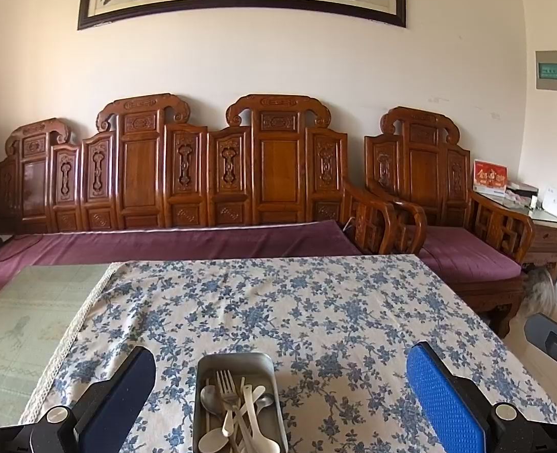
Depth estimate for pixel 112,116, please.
4.7 feet

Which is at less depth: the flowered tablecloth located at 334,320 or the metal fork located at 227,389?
the metal fork

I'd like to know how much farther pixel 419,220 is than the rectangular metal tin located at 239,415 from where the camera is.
2.2 feet

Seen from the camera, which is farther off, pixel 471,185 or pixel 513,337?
pixel 471,185

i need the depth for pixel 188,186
5.0 feet

